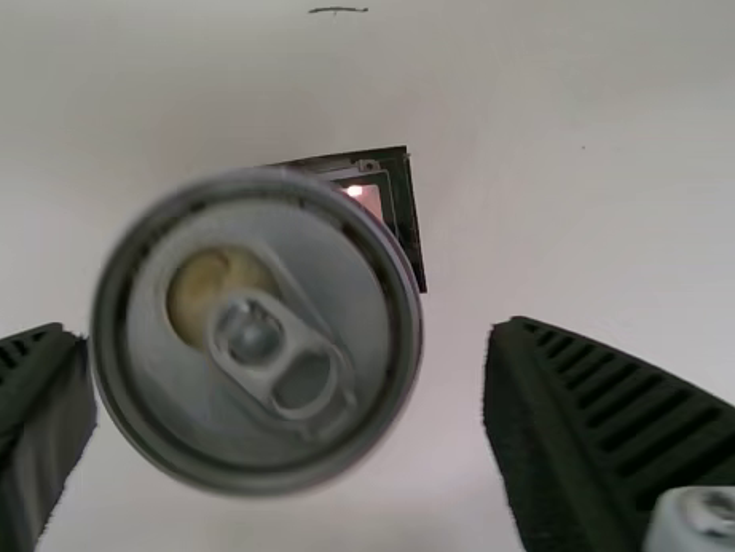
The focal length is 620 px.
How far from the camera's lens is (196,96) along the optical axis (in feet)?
0.81

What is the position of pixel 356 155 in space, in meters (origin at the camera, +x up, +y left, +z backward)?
(0.048, 0.005, -0.249)

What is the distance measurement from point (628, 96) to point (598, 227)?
0.170ft

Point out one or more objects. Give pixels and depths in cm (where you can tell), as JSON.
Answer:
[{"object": "purple can", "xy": [255, 334], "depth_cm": 10.1}, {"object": "scanner window", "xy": [369, 198]}]

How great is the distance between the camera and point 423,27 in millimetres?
246

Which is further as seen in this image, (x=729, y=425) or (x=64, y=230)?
(x=64, y=230)

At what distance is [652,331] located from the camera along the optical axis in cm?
25.5

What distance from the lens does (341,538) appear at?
0.26 metres

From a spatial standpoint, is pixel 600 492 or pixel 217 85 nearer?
pixel 600 492

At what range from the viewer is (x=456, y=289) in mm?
253

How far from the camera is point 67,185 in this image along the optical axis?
0.25m

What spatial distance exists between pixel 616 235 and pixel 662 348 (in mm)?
50

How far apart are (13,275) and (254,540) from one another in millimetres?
151

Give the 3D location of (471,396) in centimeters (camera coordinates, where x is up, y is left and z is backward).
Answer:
(-4.9, -4.2, -25.6)

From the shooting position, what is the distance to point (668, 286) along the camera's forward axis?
25.4 cm

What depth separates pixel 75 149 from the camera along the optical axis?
24.8 cm

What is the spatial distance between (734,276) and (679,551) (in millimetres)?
221

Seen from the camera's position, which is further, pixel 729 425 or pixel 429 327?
pixel 429 327
